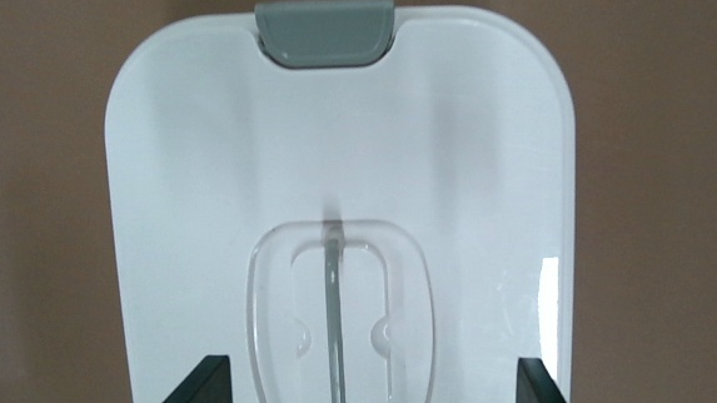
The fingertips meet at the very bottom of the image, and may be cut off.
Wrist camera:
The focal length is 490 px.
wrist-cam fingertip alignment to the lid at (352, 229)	2 cm left, 4 cm up
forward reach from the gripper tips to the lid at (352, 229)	8 cm
